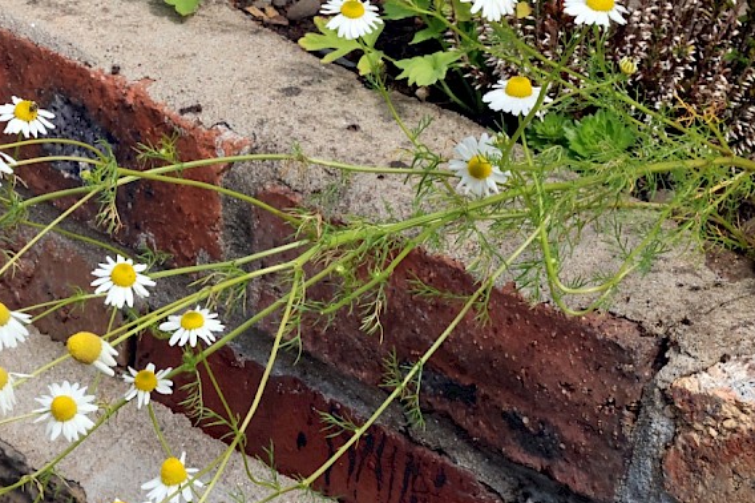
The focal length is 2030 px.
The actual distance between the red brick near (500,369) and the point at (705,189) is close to 13.2 cm.
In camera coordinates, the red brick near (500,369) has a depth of 96.3 cm.
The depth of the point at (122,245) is 108.8 cm.
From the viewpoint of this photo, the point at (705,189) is 97.2 cm away.
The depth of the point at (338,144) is 101.8 cm.
